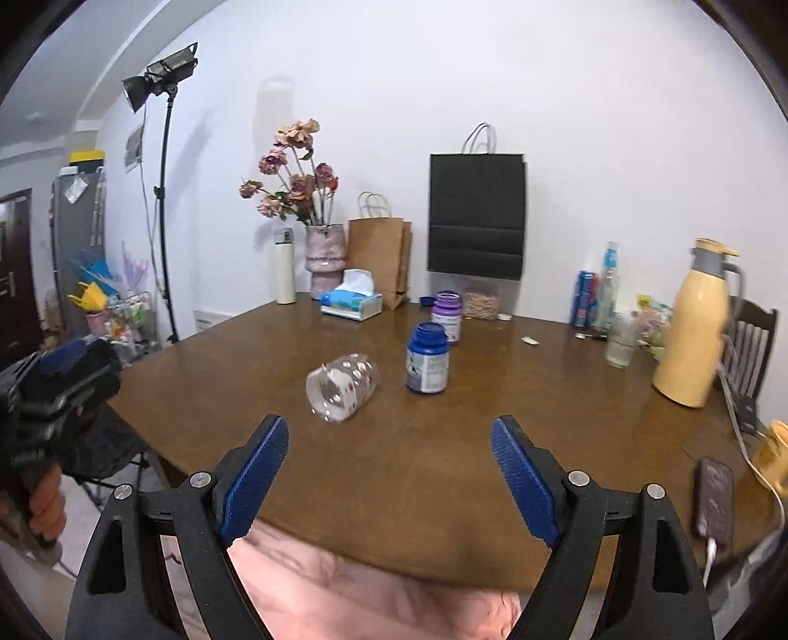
**Question:** Put a dot at the midpoint of the purple jar and the flower vase: is the flower vase to the dot's right or left?
**Answer:** left

**Question:** Making a two-panel strip of the purple jar and the flower vase arranged as they are in the photo, which panel goes on the right, the purple jar or the flower vase?
**Answer:** the purple jar

